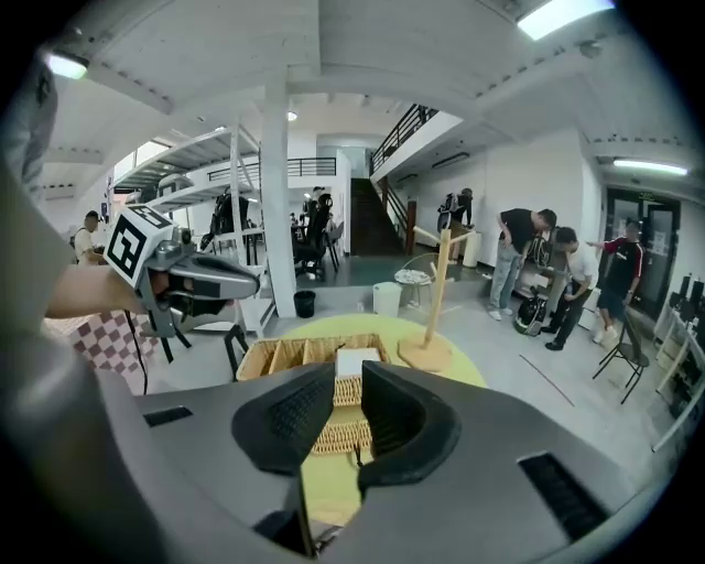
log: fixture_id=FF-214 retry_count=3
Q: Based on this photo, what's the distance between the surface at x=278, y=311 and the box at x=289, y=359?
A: 166.4 cm
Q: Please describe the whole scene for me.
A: This is a large, white-walled indoor workspace with a staircase at the back and a railed upper level. In front of the gripper is a round green table with wicker baskets and a wooden stand on it. Several people are standing to the right, and a hand-held device with a black-and-white marker is on the left.
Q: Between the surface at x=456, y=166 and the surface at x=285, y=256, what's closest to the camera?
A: the surface at x=285, y=256
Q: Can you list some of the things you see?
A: I see wicker baskets, a wooden stand, a round green table, a few people, some chairs and a staircase.
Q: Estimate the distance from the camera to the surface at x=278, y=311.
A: 188.4 cm
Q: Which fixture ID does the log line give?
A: The log line gives the fixture ID as FF-214.
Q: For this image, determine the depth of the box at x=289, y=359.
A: 39.0 cm
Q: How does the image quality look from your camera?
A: The view is bright enough to see well, but the wide lens bends straight lines and leaves the corners dark.
